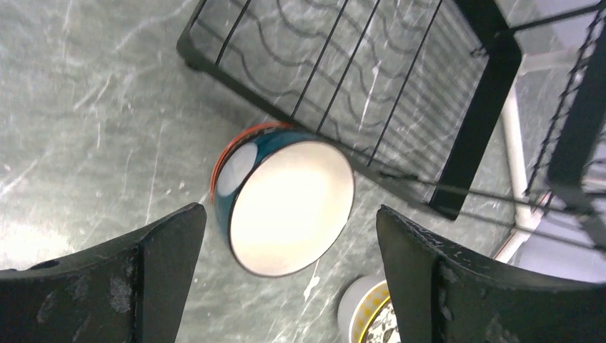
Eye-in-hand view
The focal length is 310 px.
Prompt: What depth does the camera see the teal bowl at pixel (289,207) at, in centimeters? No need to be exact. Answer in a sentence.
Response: From the viewpoint of this photo, the teal bowl at pixel (289,207) is 23 centimeters away.

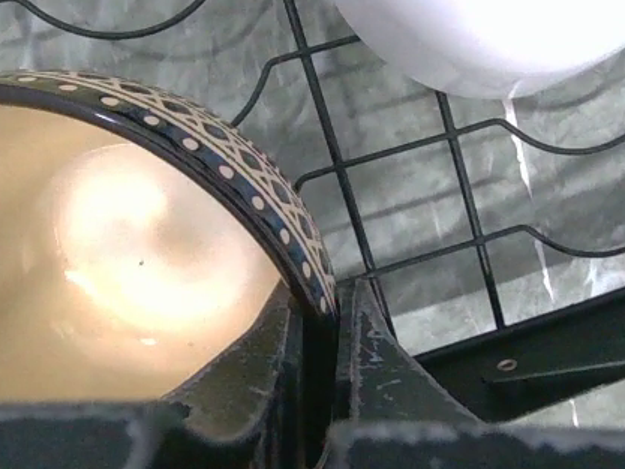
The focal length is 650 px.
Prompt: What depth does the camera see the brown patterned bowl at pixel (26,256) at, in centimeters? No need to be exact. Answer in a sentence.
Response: From the viewpoint of this photo, the brown patterned bowl at pixel (26,256) is 16 centimeters away.

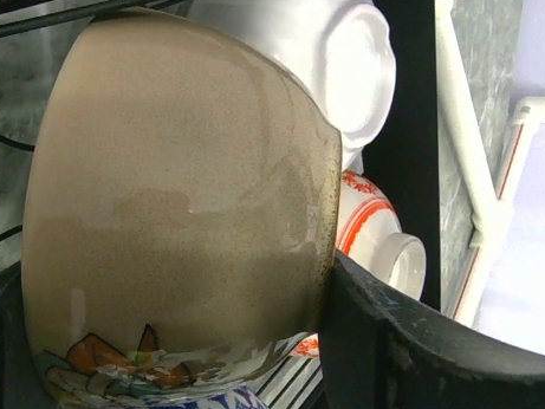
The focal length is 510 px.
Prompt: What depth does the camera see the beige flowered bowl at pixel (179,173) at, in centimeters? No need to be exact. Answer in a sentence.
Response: From the viewpoint of this photo, the beige flowered bowl at pixel (179,173) is 10 centimeters away.

